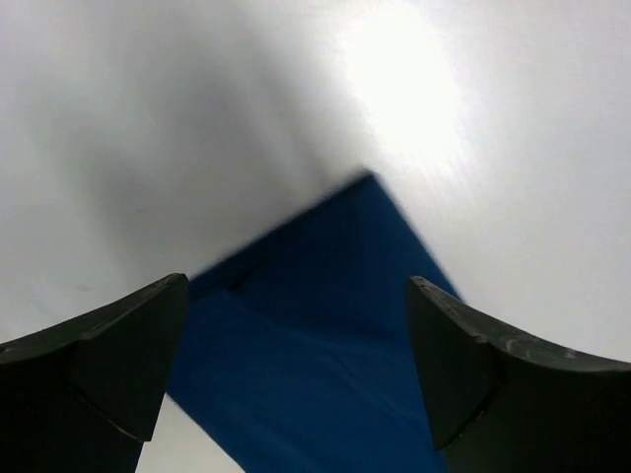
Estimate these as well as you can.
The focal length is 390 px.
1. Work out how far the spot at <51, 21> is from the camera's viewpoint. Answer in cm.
17.3 centimeters.
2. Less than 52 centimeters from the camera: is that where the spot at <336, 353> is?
Yes.
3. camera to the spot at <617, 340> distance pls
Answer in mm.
249 millimeters.
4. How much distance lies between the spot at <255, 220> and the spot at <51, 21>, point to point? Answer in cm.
13.0 centimeters.
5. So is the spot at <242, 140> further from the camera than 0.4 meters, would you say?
No.
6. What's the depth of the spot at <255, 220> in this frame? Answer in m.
0.213 meters.
